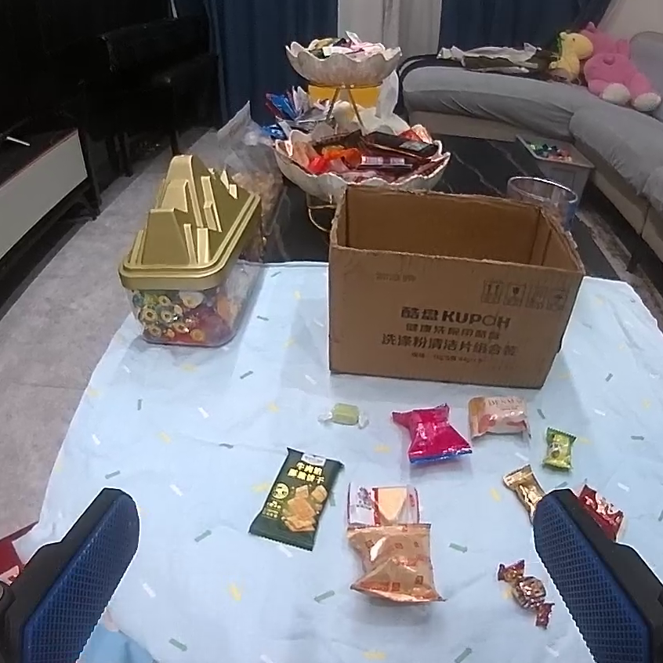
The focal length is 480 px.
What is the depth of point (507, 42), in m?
2.276
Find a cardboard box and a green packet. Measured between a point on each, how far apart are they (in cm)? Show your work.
Cardboard box: at (443, 288), depth ≈ 41.7 cm
Green packet: at (300, 493), depth ≈ 39.0 cm
Offset in the image plane ≈ 21.5 cm
Depth offset = 41.7 - 39.0 = 2.7 cm
Straight-line distance = √(offset in the image plane² + depth offset²) = √(21.5² + 2.7²) = 21.7 cm
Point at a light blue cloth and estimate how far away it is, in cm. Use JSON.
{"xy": [252, 620], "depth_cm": 31.5}
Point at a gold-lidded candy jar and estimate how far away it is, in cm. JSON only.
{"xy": [191, 270], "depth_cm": 47.6}
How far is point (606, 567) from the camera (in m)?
0.074
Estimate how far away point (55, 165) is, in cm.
139.8
